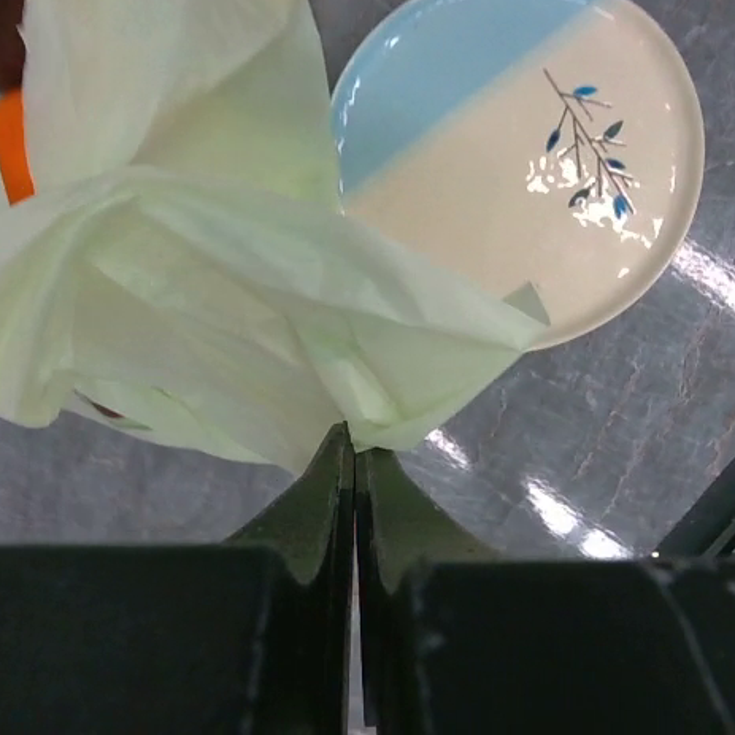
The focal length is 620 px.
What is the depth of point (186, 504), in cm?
41.0
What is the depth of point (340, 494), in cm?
10.0
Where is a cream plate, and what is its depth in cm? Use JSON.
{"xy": [518, 123], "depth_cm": 34.5}
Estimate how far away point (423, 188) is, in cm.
35.6
